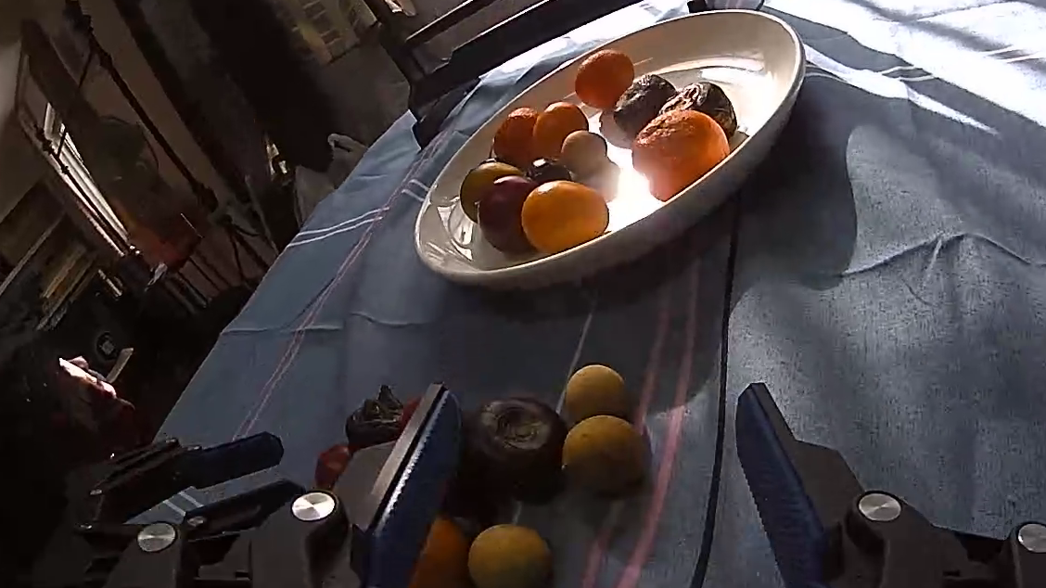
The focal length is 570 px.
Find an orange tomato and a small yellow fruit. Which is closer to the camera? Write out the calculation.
Orange tomato: pixel (562, 215), depth: about 26.8 cm
Small yellow fruit: pixel (511, 562), depth: about 15.6 cm
Depths: 15.6 < 26.8
Answer: small yellow fruit
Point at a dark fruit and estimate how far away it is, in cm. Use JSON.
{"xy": [650, 94], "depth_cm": 33.8}
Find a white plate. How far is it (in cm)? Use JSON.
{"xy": [743, 52], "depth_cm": 34.3}
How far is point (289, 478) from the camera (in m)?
0.28
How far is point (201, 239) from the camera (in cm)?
223.8
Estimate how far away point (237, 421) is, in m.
0.36
